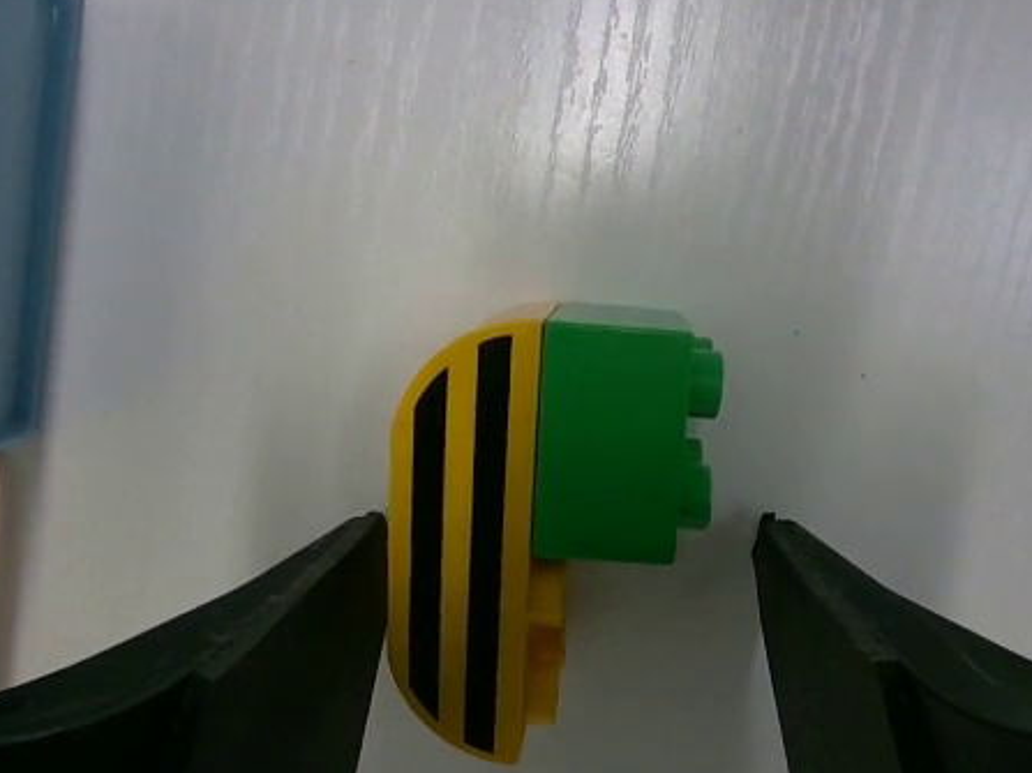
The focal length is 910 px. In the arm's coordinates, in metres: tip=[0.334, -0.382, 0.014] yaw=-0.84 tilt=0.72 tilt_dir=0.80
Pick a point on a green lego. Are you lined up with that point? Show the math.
Green lego: pixel (626, 372)
Where the gripper would land if it went straight down: (570, 542)
Gap right in the picture ≈ 0.010 m
Gap up in the picture ≈ 0.031 m
Picture right, in the arm's axes = (cos(yaw), sin(yaw)) = (cos(-0.84), sin(-0.84)) = (0.667, -0.745)
Picture up, in the arm's axes = (-sin(yaw), cos(yaw)) = (0.745, 0.667)
Move = gap right * picture right + gap up * picture up = 0.010 * (0.667, -0.745) + 0.031 * (0.745, 0.667) = (0.030, 0.013) m
New position = tip + move = (0.334, -0.382) + (0.030, 0.013) = (0.364, -0.369) m
Distance to move = sqrt(0.030^2 + 0.013^2) = 0.033 m
Lined up (within 0.02 m)? 0.033 >= 0.02, so no
